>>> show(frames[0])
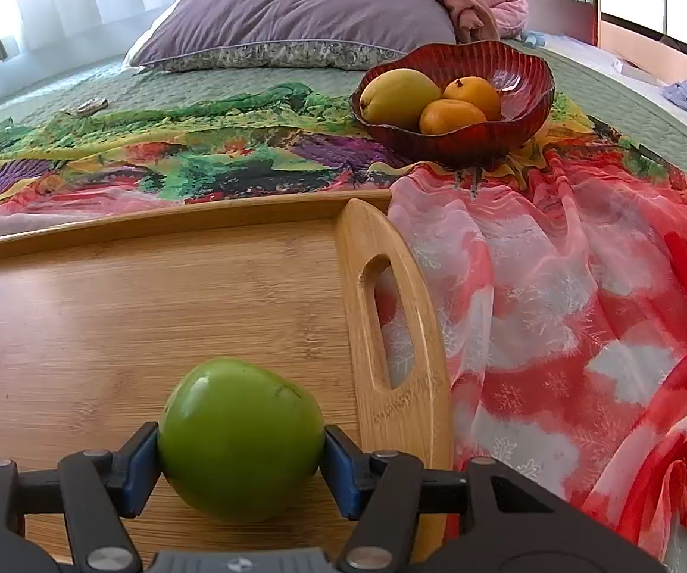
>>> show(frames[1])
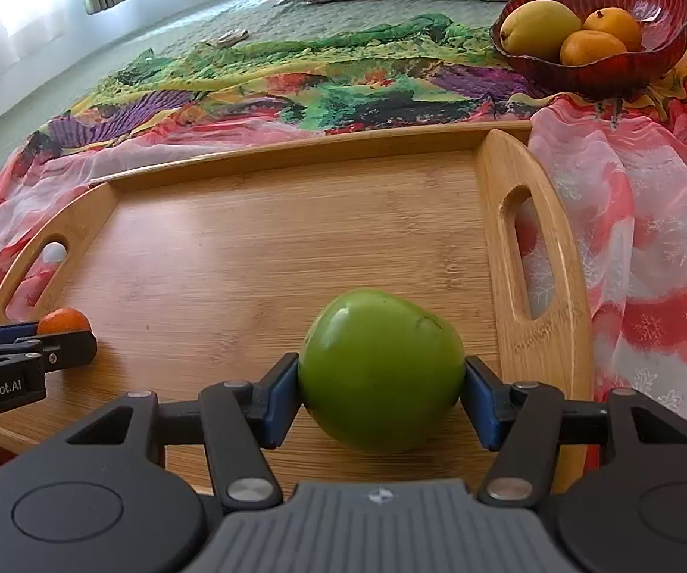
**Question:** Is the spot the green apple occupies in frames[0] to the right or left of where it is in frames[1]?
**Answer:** left

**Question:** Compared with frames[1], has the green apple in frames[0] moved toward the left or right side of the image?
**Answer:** left

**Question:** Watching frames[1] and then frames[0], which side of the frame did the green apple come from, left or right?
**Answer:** right

